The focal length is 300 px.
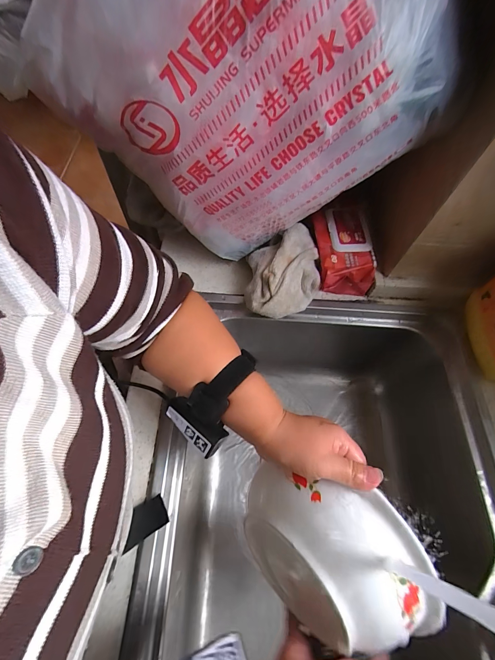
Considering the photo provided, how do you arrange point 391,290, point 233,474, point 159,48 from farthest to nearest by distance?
point 233,474 > point 391,290 > point 159,48

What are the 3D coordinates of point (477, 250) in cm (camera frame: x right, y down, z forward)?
(31.8, -11.0, 41.3)

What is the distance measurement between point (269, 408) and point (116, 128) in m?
0.306

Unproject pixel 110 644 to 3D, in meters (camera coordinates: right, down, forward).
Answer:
(-0.137, 0.314, 0.299)

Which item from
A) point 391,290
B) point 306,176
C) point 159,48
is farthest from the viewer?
point 391,290

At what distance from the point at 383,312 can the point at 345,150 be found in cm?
27.0

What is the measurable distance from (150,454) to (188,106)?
381mm

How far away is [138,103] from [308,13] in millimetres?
152

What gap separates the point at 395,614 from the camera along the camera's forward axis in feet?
0.799

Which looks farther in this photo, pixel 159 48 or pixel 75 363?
pixel 159 48

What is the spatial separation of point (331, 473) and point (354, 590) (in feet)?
0.292

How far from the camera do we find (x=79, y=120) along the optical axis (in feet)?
0.995

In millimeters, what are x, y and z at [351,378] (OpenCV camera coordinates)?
(227, 105, 654)

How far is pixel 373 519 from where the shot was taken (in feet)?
0.838

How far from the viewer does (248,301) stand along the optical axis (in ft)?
1.517

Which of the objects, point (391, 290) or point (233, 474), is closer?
point (391, 290)

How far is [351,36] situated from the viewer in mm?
241

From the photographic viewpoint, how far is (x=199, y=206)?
1.205 feet

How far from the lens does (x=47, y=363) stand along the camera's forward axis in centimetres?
16.2

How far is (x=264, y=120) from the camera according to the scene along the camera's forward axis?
0.912ft

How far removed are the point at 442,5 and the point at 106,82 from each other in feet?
0.943

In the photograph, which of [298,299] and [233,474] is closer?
[298,299]

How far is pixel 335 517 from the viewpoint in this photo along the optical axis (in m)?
0.259
